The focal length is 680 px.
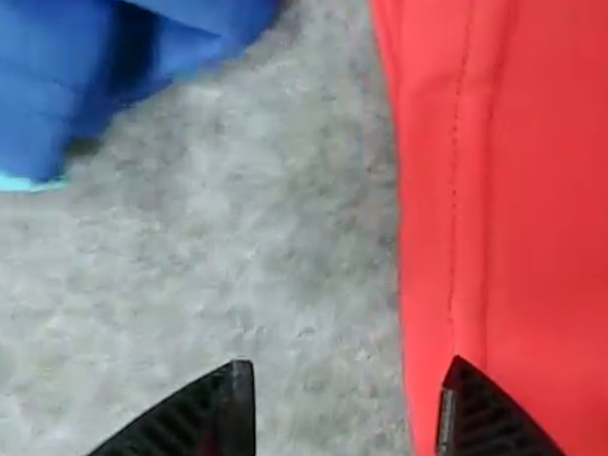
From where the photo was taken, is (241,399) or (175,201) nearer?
(241,399)

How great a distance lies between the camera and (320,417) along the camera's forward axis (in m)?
0.152

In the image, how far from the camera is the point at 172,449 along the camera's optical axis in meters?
0.100

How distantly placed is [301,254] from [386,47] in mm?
44

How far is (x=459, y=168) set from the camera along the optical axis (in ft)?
0.443

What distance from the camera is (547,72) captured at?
0.132m

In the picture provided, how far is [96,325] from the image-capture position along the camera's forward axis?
0.147 metres

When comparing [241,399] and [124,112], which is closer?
[241,399]

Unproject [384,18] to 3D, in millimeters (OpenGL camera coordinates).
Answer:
(15, 39, -131)

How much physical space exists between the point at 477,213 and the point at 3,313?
0.103 m

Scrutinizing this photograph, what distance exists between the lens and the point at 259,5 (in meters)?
0.123

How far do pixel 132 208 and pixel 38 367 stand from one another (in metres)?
0.043

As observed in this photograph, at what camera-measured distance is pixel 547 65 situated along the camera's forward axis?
0.431 ft

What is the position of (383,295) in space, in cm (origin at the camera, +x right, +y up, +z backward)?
(1.7, -1.4, -14.5)

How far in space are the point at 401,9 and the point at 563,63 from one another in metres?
0.032

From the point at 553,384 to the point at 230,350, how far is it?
0.069 meters

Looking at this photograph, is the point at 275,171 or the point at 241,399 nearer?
the point at 241,399

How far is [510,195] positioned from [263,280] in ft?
0.173

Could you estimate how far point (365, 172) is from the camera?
139mm

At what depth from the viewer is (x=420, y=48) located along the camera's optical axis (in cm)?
13.0

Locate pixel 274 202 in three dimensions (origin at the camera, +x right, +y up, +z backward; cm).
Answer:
(-0.6, 0.5, -14.0)
